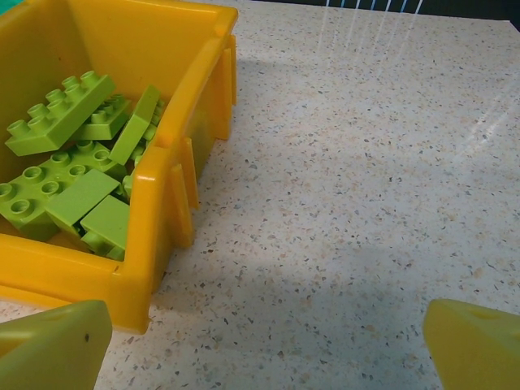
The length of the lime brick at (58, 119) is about 67mm.
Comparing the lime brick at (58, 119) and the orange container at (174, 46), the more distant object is the orange container.
